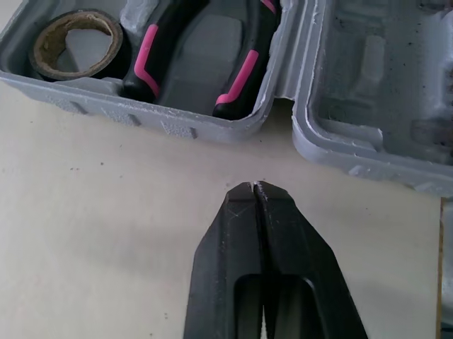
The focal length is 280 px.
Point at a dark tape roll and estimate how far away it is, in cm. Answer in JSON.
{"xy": [49, 45], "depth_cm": 12.8}
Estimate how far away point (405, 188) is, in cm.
11.0
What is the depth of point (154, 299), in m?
0.10
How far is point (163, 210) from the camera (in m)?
0.11
